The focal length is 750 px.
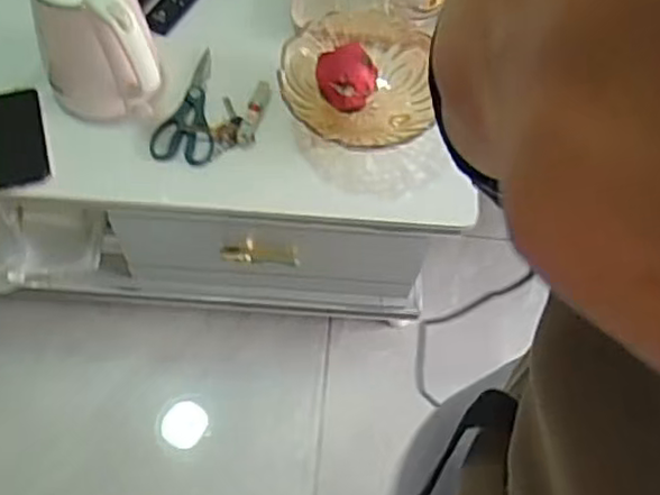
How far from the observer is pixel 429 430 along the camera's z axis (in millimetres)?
751

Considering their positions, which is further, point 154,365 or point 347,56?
point 154,365

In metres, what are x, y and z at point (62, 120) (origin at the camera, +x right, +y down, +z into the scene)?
(-0.365, -0.173, 1.013)

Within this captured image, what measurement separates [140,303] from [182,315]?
8.0 centimetres

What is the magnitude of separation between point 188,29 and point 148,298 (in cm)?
50.0

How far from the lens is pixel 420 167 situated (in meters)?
1.05

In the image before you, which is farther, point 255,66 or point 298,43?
point 255,66

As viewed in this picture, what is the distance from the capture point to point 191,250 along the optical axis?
1.24m

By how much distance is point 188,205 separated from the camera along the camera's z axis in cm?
100.2

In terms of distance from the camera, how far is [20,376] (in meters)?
1.34

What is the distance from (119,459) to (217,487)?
0.595 ft

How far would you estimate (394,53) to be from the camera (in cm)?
108.3

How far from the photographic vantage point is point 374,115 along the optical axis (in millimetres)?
1049

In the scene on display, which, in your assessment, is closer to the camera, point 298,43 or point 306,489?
point 298,43

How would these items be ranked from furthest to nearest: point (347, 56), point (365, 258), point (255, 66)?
point (365, 258)
point (255, 66)
point (347, 56)

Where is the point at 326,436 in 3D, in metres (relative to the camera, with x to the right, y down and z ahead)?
(-0.007, 0.334, 1.336)

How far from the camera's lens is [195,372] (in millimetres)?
1402

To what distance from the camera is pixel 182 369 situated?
4.608 ft

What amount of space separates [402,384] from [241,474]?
328mm

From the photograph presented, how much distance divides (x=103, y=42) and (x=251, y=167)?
24.9 cm

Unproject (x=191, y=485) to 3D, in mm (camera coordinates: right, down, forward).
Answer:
(-240, 411, 1306)

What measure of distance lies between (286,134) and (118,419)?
2.146 ft

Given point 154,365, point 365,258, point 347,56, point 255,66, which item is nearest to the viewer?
point 347,56
